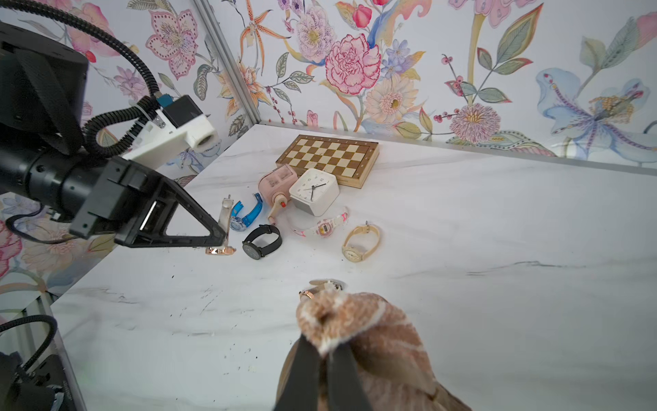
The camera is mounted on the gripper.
[INFO] line length the pink-and-white watch at (323, 227) to the blue watch at (247, 220) (cm): 18
[INFO] line length the bunched brown cloth at (355, 320) to the marble table at (497, 231) (cm): 40
[INFO] line length the white clock at (314, 190) to the chessboard at (328, 158) (cm): 11
[INFO] line length the cream watch at (361, 241) to point (352, 209) (cm): 8
[INFO] line length point (66, 218) to point (292, 244) (cm): 32
